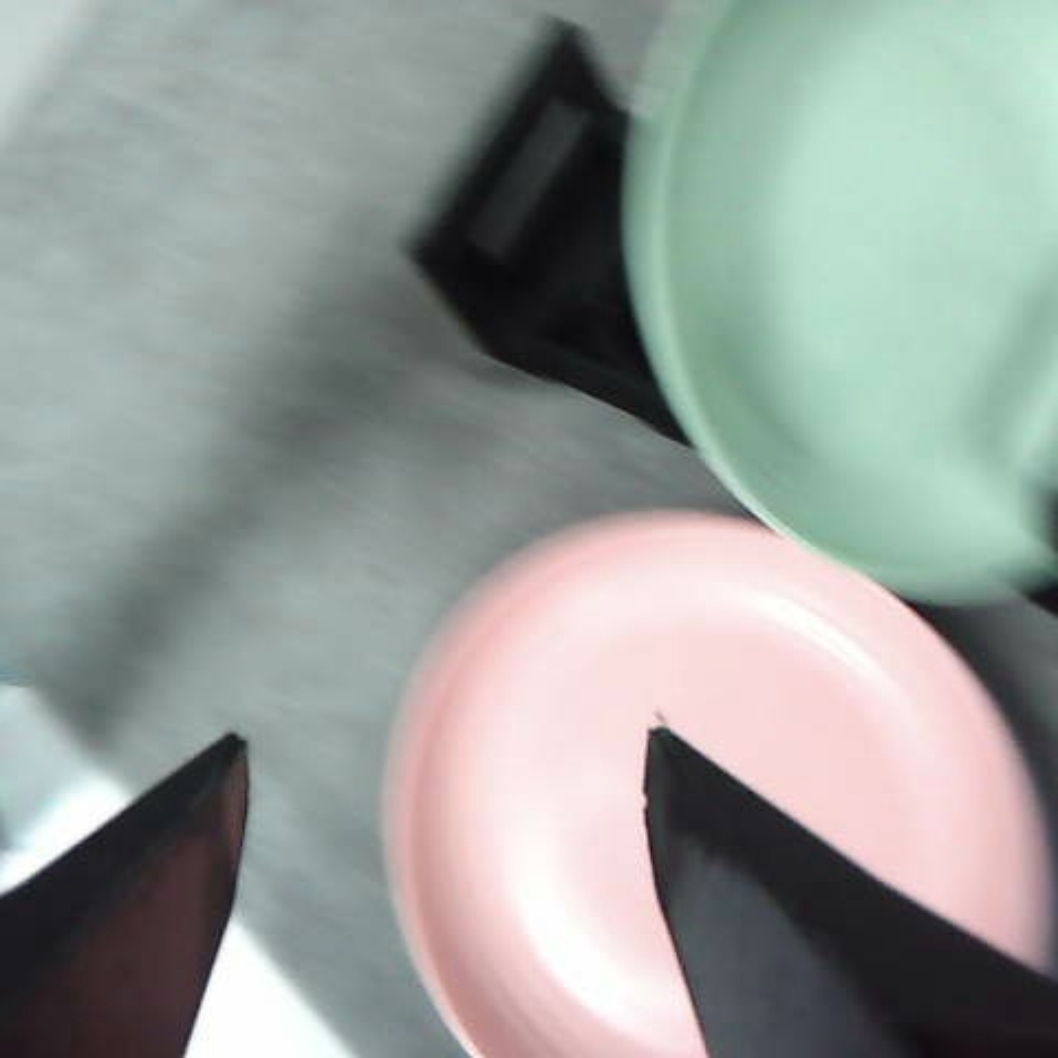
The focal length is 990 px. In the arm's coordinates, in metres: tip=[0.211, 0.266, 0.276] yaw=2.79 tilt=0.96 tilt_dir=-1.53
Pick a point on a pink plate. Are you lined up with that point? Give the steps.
Pink plate: pixel (704, 622)
Where the gripper would land if it went straight down: (813, 949)
Error right in the image ≈ -0.016 m
Error up in the image ≈ 0.107 m
Image right, in the arm's axes = (cos(yaw), sin(yaw)) = (cos(2.79), sin(2.79)) = (-0.939, 0.344)
Image up, in the arm's axes = (-sin(yaw), cos(yaw)) = (-0.344, -0.939)
Move = error right × image right + error up × image up = -0.016 × (-0.939, 0.344) + 0.107 × (-0.344, -0.939) = (-0.022, -0.106) m
Goal = tip + move = (0.211, 0.266) + (-0.022, -0.106) = (0.189, 0.160) m
Length of the move = √((-0.022)² + (-0.106)²) = 0.108 m
Lined up (within 0.02 m)? 0.108 ≥ 0.02, so no
